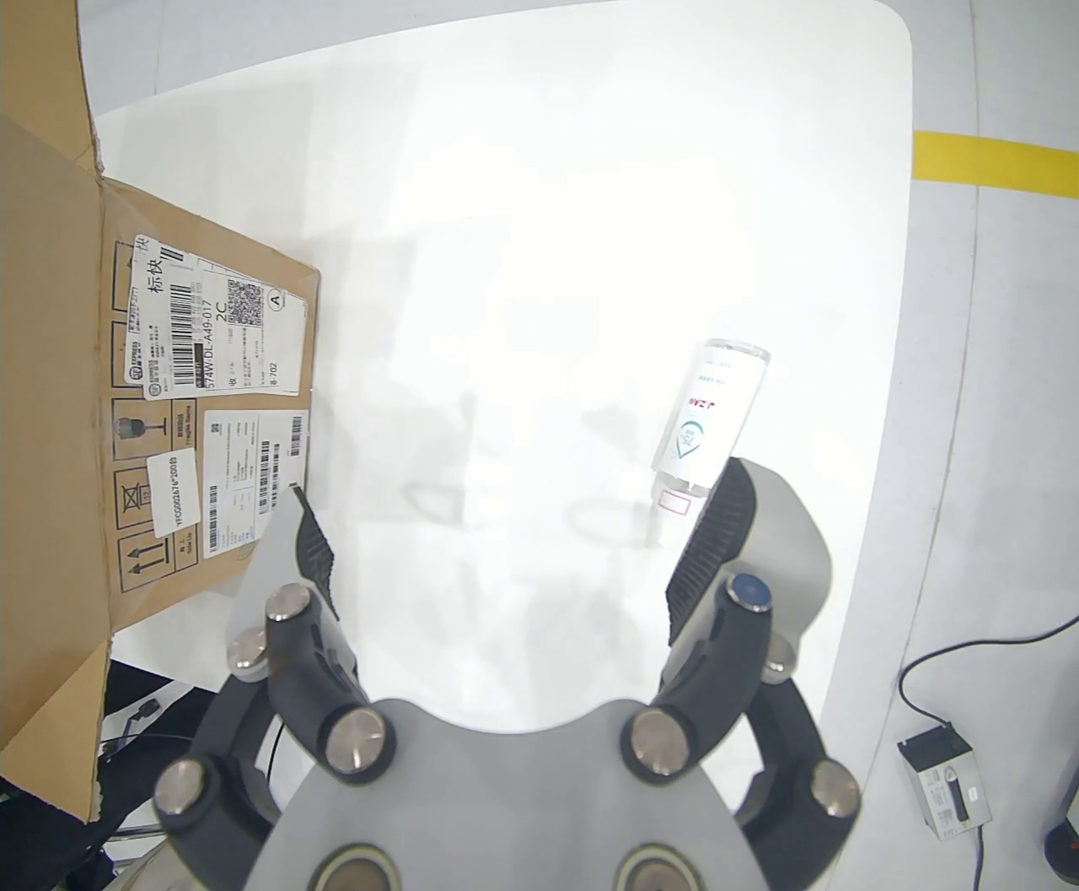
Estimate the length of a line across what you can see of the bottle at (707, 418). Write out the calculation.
Physical size ~ 15.4 cm
Endpoints: (653, 545), (740, 342)
Size in pixels = sqrt((740 - 653)**2 + (545 - 342)**2) = 221 px
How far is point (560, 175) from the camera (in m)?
0.282
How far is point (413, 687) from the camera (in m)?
0.358
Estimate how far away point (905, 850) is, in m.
0.802
